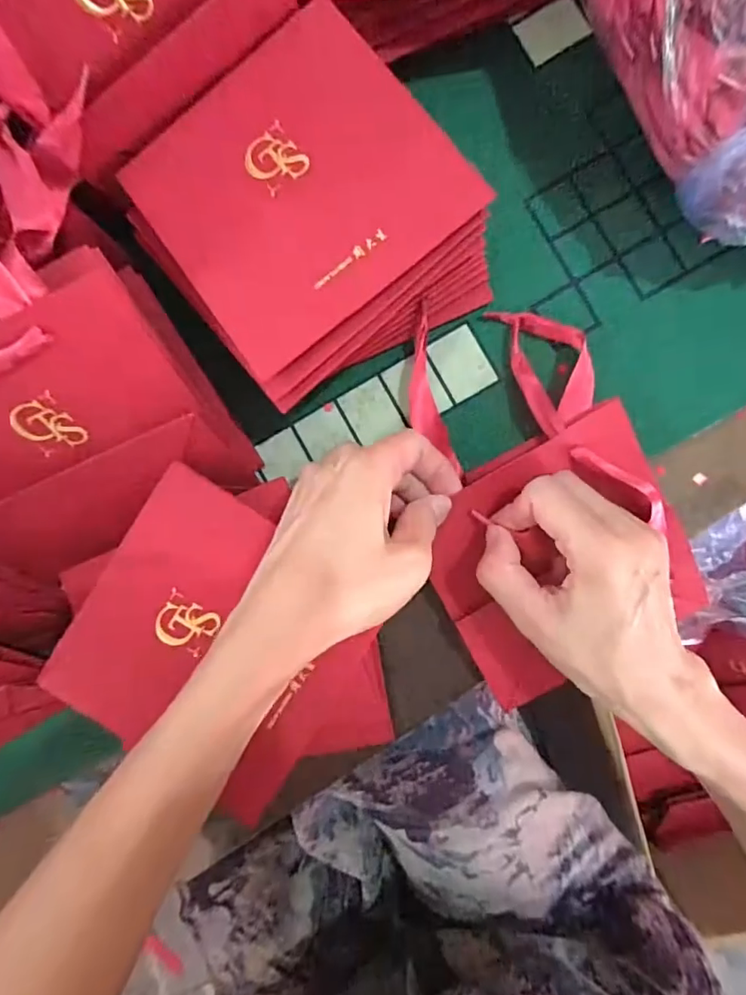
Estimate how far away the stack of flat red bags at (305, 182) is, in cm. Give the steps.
Edges: (252, 53), (472, 311)
Physical span ~ 17.9 cm
Span in the image = sqrt((472 - 252)**2 + (311 - 53)**2) = 339 px
Focal length ~ 530 px
Distance = focal length * physical span / span in the image = 530 * 17.9 / 339 = 28.0 cm
